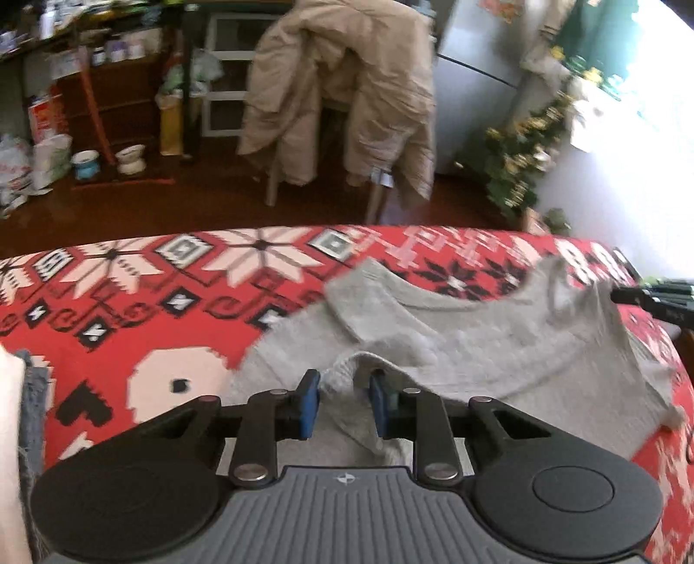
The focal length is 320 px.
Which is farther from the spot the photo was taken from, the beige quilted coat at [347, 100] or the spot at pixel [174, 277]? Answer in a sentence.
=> The beige quilted coat at [347, 100] is the farther one.
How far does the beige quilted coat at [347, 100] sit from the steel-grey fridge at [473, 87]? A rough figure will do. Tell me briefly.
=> Best guess: 80 cm.
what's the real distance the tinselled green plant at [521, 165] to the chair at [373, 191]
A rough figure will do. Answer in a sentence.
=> I'd say 73 cm.
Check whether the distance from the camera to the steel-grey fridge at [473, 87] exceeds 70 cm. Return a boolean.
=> true
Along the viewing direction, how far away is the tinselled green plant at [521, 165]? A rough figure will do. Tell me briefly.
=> About 118 cm.
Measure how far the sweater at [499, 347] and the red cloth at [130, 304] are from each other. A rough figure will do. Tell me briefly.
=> 28 cm or so.
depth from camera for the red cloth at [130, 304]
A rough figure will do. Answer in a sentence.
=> The red cloth at [130, 304] sits about 20 cm away.
